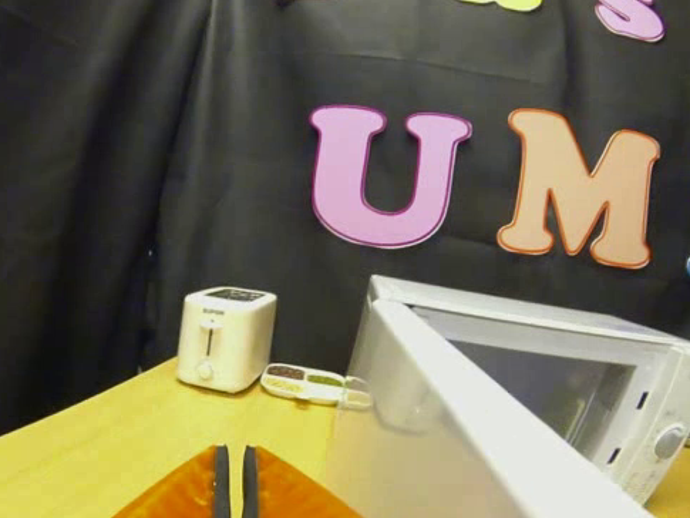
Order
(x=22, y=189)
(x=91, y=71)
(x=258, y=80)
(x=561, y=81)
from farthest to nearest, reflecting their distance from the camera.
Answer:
(x=258, y=80), (x=561, y=81), (x=91, y=71), (x=22, y=189)

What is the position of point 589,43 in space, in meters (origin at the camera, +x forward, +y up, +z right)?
(0.786, 0.507, 0.571)

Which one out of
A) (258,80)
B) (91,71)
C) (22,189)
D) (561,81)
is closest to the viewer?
(22,189)

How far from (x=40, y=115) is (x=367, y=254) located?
25.26 inches

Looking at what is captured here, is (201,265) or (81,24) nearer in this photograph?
(81,24)

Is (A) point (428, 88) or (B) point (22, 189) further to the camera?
(A) point (428, 88)

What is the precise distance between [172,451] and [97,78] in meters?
0.67

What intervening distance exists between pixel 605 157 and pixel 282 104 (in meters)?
0.68

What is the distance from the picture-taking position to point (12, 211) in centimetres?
50.6

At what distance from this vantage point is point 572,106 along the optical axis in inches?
31.12

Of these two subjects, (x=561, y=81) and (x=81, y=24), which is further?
(x=561, y=81)

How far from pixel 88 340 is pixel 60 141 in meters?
0.41

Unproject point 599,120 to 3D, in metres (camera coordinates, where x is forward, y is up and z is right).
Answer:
(0.780, 0.301, 0.534)

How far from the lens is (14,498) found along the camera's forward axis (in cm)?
26.3

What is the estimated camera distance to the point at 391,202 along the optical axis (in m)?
0.87

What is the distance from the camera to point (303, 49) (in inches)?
35.42

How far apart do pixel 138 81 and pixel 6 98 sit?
0.34 m

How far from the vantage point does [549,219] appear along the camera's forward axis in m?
0.79

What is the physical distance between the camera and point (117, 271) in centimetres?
78.3

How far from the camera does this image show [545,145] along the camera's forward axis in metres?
0.79

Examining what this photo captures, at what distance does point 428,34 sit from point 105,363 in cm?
101.7

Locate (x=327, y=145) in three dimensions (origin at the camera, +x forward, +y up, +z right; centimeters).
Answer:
(89.4, 25.8, -2.8)

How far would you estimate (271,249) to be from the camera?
3.024 feet
